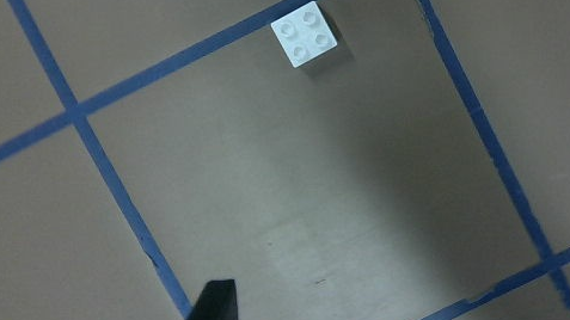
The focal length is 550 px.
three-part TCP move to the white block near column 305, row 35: left: 48 mm, up: 72 mm, forward: 208 mm
